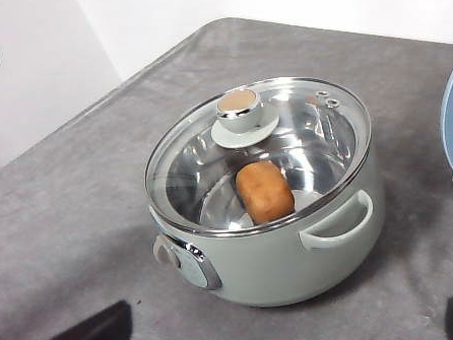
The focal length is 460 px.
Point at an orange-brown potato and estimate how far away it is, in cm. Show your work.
Position in the image: (263, 189)
Opposite edges: (243, 200), (286, 181)
Span in pixels = sqrt((286 - 243)^2 + (200 - 181)^2) = 47 px
Actual span: about 5.0 cm
Depth = focal length * actual span / span in pixels = 460 * 5.0 / 47 = 48.9 cm
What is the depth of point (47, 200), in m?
0.73
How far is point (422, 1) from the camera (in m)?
0.76
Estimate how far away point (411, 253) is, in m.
0.50
